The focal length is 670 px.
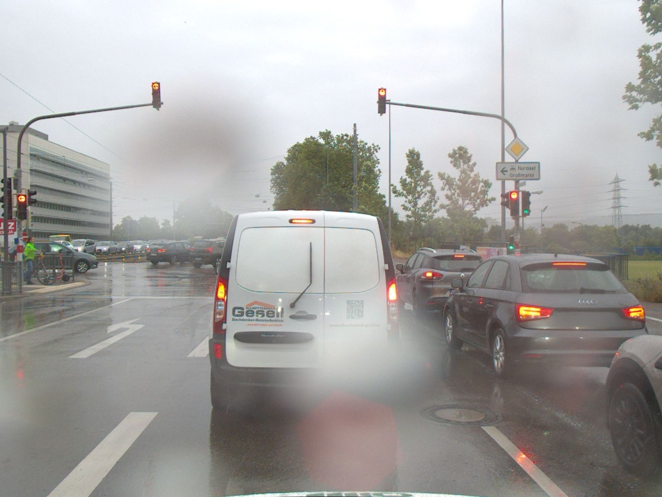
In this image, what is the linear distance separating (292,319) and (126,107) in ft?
62.1

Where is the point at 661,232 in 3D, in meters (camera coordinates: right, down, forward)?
(10.91, -0.52, 22.13)

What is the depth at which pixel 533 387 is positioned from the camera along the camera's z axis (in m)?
7.28

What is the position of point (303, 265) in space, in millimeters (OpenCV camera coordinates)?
(-243, 141, 5752)

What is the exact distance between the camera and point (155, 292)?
556cm

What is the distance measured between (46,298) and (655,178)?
1949 cm

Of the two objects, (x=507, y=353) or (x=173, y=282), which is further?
(x=507, y=353)

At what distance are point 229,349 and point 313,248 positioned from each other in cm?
110

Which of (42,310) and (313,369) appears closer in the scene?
(313,369)

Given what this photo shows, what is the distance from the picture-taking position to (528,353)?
723 centimetres

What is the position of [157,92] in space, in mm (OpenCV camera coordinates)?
(-5864, -5015, 22416)

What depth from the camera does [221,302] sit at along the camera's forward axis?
578cm

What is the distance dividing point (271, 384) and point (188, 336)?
0.80 metres

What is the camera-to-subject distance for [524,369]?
7358mm

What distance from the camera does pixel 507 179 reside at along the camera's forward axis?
23.2 meters

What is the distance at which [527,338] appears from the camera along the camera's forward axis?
23.9ft

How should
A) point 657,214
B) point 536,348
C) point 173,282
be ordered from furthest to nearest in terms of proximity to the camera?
point 657,214
point 536,348
point 173,282

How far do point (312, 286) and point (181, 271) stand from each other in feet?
3.67

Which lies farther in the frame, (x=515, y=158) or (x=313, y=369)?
(x=515, y=158)

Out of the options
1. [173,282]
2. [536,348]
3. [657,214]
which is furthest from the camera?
[657,214]

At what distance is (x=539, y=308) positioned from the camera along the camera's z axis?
7.44 m

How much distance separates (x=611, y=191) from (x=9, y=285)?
1918cm

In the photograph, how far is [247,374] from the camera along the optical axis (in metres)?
5.68
